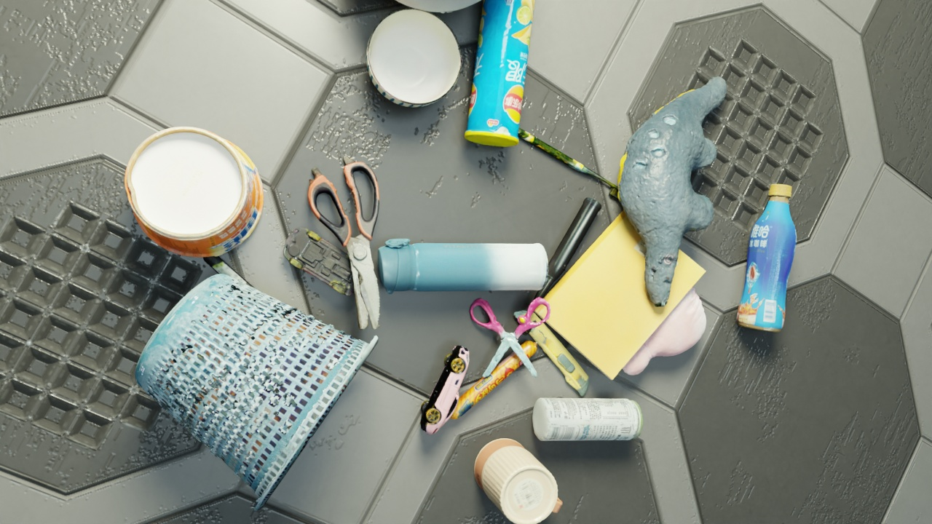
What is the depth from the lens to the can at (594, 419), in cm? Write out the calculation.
Opposite edges: (532, 419), (642, 419)
Real span across the view ≈ 15.5 cm
Span in the image = 642 − 532 = 110 px
Focal length ≈ 670 px
Distance from the camera = focal length × real span / span in the image = 670 × 15.5 / 110 = 94.4 cm
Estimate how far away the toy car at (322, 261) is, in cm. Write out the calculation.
Opposite edges: (285, 242), (352, 282)
Real span across the view ≈ 9.8 cm
Span in the image = √((352 − 285)² + (282 − 242)²) = 78 px
Distance from the camera = focal length × real span / span in the image = 670 × 9.8 / 78 = 84.2 cm
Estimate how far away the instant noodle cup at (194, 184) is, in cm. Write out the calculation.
Opposite edges: (125, 190), (263, 190)
Real span across the view ≈ 15.5 cm
Span in the image = 263 − 125 = 138 px
Distance from the camera = focal length × real span / span in the image = 670 × 15.5 / 138 = 75.3 cm
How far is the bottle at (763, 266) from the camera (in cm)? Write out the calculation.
Opposite edges: (782, 184), (759, 330)
Real span across the view ≈ 22.2 cm
Span in the image = √((782 − 759)² + (330 − 184)²) = 148 px
Distance from the camera = focal length × real span / span in the image = 670 × 22.2 / 148 = 100.5 cm
